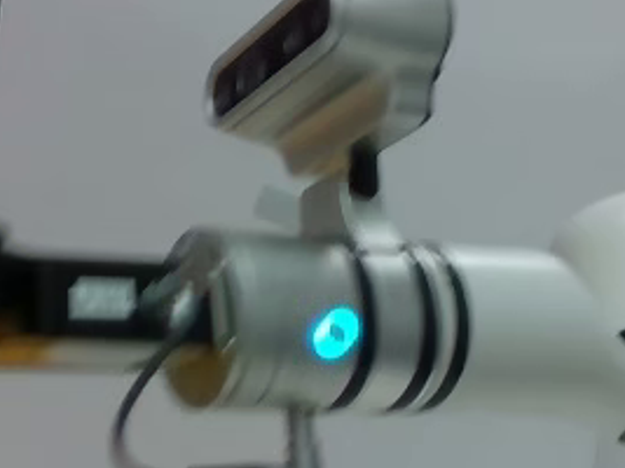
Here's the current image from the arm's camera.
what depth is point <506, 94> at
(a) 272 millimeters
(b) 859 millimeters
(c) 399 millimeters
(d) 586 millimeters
b
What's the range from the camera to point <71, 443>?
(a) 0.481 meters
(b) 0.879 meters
b
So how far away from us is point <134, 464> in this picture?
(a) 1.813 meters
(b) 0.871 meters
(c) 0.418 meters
b
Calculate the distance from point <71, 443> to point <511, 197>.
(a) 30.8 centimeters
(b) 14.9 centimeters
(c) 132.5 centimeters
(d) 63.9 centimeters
a
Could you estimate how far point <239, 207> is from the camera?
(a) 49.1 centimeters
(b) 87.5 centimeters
b
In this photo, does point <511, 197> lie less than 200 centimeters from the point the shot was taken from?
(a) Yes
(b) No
a
